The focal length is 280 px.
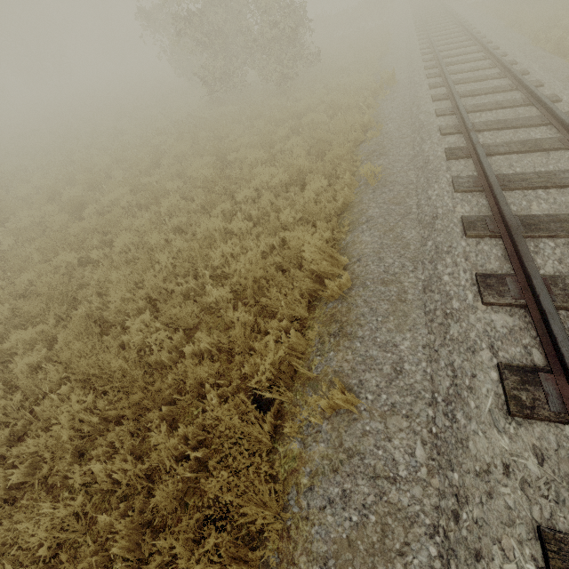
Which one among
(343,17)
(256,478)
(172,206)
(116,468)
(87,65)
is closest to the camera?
(256,478)

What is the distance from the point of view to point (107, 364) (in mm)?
4086

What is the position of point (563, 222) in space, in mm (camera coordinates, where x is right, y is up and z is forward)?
(3674, 814, 3750)

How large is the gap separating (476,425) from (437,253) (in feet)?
7.52

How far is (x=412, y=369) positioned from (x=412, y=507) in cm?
120

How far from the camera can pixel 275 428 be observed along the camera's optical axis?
334 centimetres

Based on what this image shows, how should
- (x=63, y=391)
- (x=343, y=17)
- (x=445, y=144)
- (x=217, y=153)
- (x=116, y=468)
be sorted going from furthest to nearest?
(x=343, y=17) → (x=217, y=153) → (x=445, y=144) → (x=63, y=391) → (x=116, y=468)

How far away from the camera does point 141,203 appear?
8.06 m

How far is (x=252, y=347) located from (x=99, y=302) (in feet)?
10.9

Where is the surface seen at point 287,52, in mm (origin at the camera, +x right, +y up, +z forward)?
(151, 11268, 13789)

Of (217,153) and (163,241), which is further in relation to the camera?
(217,153)

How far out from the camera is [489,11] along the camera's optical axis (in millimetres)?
17062

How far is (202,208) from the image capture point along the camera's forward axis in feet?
23.8

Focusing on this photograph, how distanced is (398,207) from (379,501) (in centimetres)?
435

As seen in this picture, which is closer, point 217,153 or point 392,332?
point 392,332

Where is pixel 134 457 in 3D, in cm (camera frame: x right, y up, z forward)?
(-179, -207, 340)

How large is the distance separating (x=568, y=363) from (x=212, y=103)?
15758 mm

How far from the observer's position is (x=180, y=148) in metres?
9.81

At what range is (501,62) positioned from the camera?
8.48m

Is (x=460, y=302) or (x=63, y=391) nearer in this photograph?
(x=460, y=302)

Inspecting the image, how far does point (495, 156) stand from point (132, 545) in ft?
25.3

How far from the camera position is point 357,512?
7.53ft

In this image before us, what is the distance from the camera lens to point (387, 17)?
28047 millimetres
